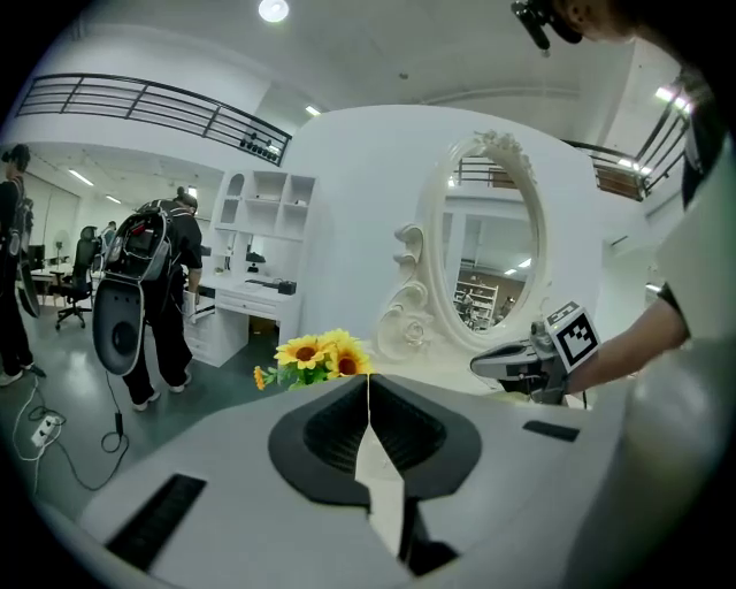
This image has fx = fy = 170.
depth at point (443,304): 39.2 cm
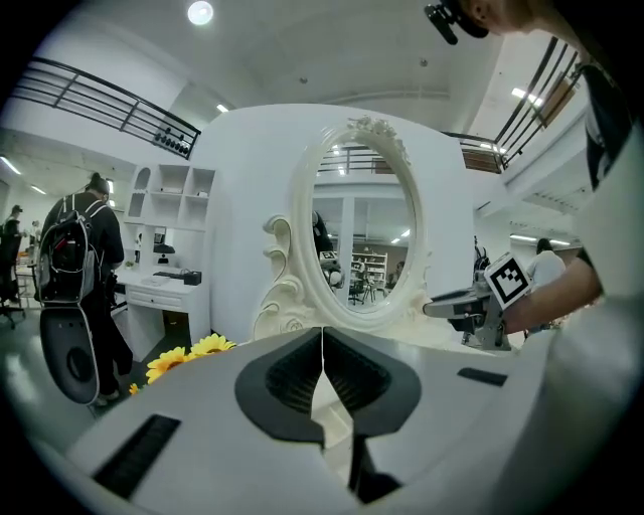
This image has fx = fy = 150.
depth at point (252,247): 137.3 cm
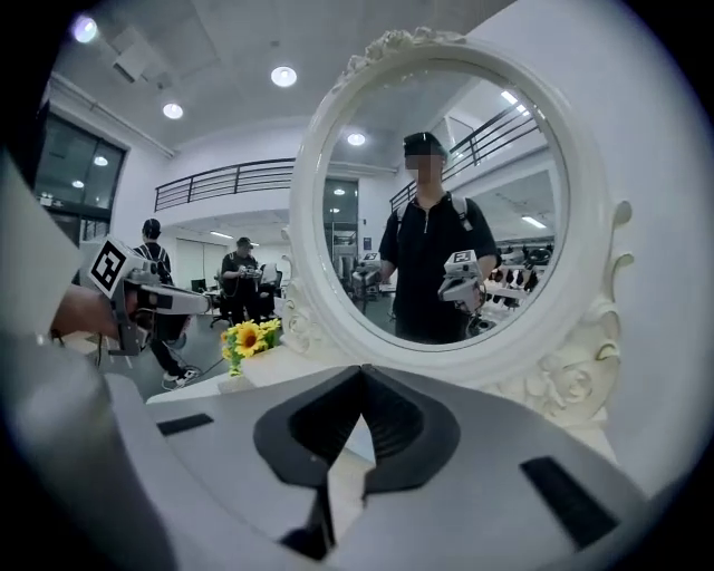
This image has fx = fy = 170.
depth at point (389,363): 25.0 cm
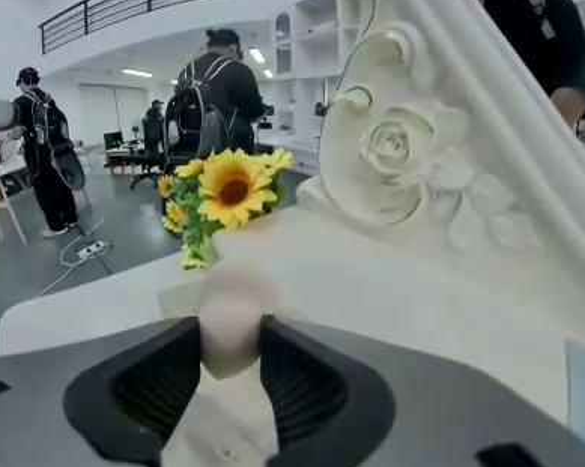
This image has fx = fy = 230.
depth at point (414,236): 21.4 cm
